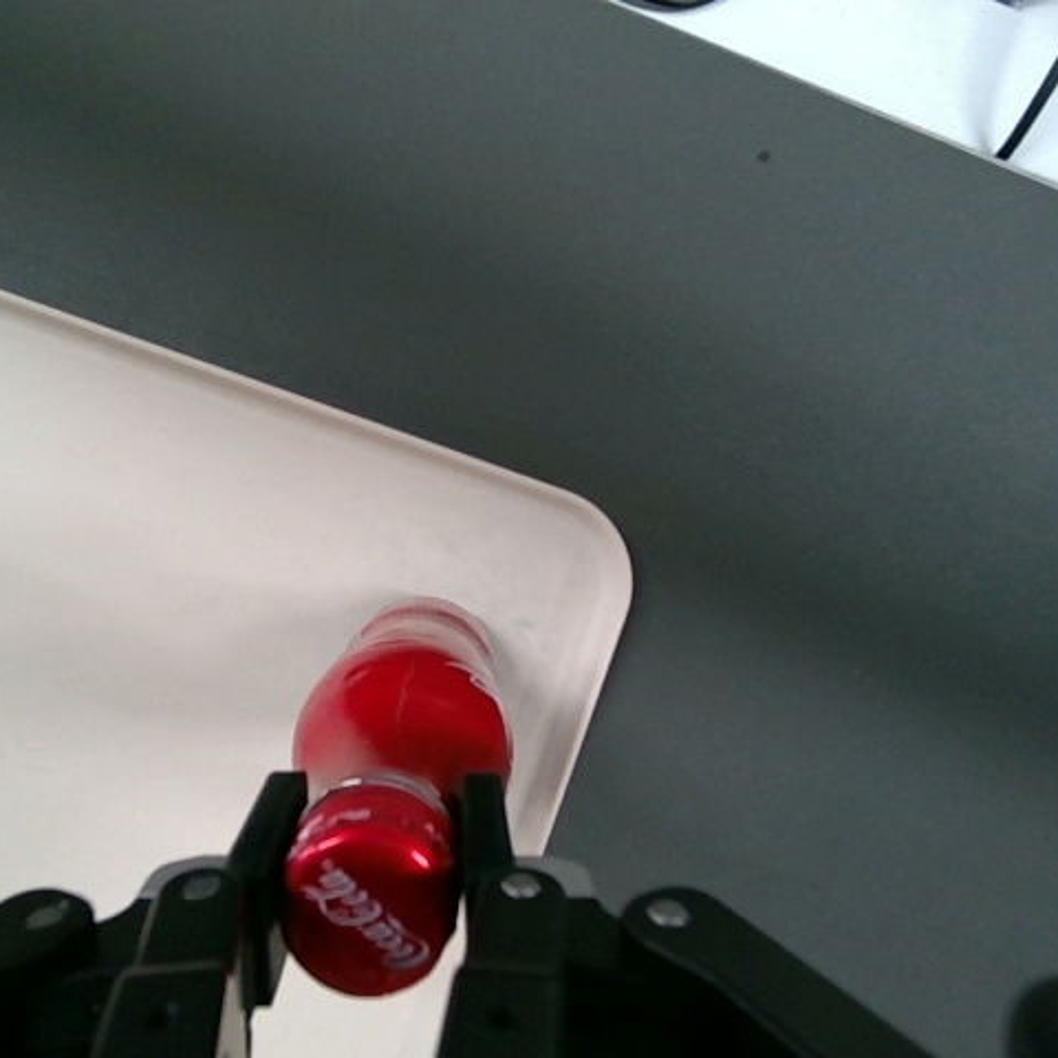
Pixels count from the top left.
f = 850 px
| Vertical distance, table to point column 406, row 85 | 0 mm |
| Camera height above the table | 320 mm |
